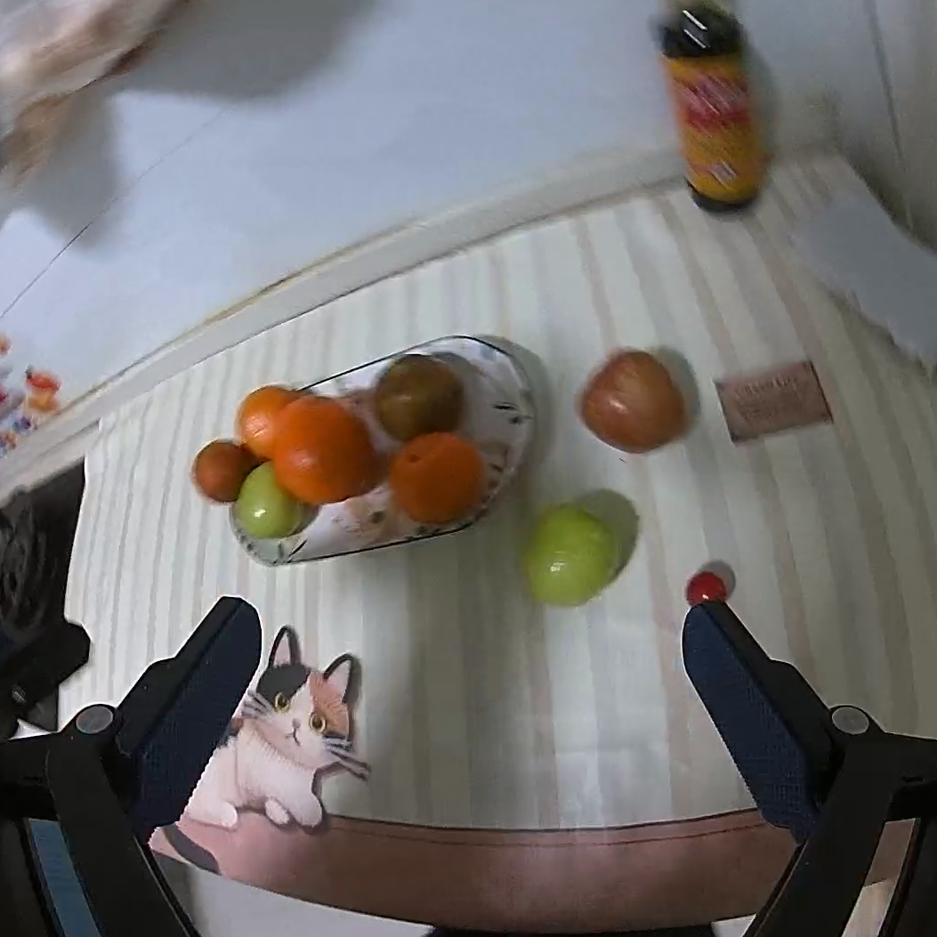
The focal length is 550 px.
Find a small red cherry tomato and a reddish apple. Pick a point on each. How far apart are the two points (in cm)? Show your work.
Small red cherry tomato: pixel (707, 585), depth ≈ 29.0 cm
Reddish apple: pixel (632, 400), depth ≈ 31.1 cm
Gap across the image ≈ 11.5 cm
Depth gap = 31.1 - 29.0 = 2.1 cm
Distance = sqrt(gap across the image^2 + depth gap^2) = sqrt(11.5^2 + 2.1^2) = 11.7 cm
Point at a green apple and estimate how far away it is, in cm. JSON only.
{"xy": [572, 554], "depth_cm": 29.9}
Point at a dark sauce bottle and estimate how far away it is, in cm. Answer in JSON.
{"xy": [712, 78], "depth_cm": 27.5}
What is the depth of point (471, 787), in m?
0.309
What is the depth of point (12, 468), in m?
0.789
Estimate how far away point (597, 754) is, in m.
0.288
